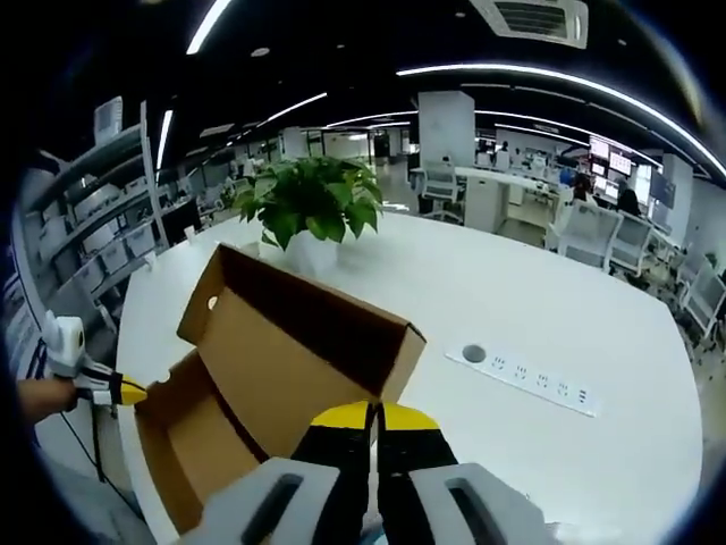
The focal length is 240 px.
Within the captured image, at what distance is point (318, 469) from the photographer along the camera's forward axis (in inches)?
2.17

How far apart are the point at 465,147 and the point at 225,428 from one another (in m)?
5.557

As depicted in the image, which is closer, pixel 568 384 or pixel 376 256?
pixel 568 384

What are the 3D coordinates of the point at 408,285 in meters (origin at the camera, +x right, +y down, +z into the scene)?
(0.076, -0.014, 0.545)

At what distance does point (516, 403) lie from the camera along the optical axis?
0.275 metres

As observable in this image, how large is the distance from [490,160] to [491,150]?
826mm

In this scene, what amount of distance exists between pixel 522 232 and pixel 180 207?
443.0cm

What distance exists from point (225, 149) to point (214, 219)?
2263 mm

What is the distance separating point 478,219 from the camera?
9.033 ft

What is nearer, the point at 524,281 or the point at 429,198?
the point at 524,281

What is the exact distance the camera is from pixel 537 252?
0.675 meters

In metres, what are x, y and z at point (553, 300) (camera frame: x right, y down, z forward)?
(0.423, 0.021, 0.460)

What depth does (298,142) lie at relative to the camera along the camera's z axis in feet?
16.900

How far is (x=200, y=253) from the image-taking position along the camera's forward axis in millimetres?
874

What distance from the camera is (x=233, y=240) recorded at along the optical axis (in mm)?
954

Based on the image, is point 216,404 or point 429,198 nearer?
point 216,404

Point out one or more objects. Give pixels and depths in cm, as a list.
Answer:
- raised lid [297, 346]: 19.8 cm

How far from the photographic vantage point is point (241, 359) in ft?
0.737
